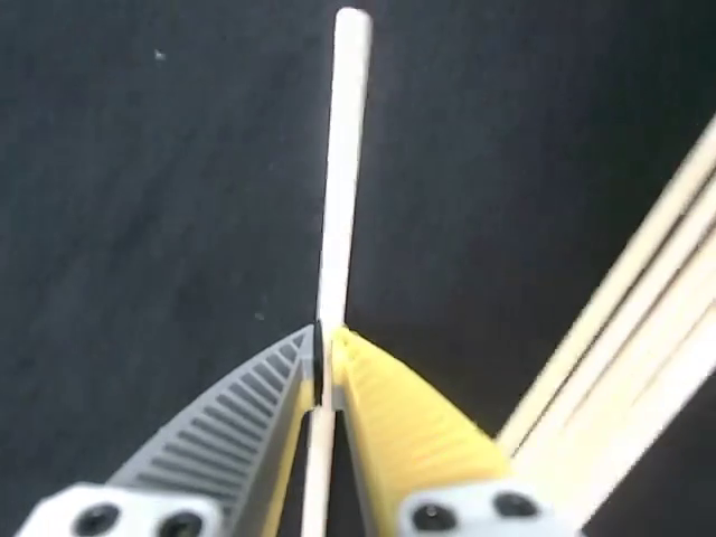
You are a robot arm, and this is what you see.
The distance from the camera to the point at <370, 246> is 13 centimeters.
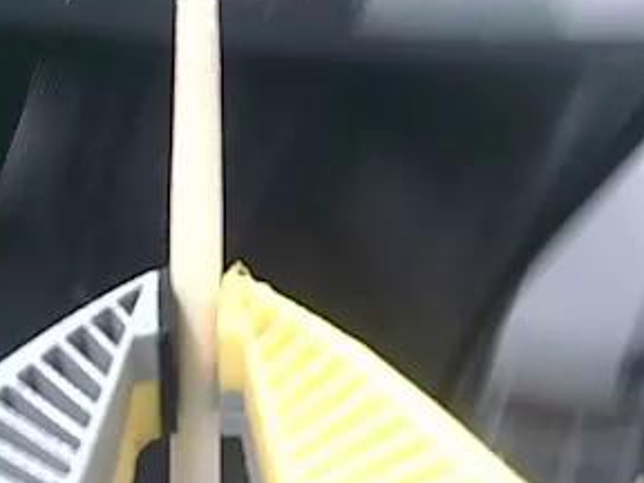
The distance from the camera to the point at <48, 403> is 10 centimeters.
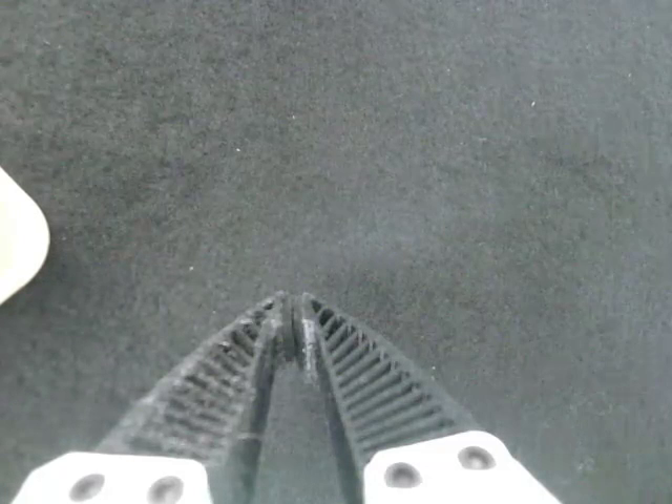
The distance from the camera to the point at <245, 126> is 17 centimeters.
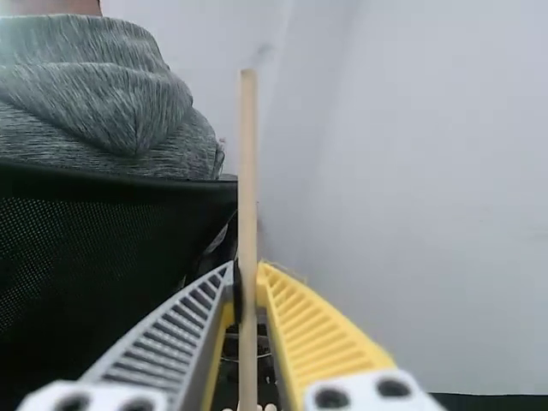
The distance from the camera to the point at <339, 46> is 149 centimeters.
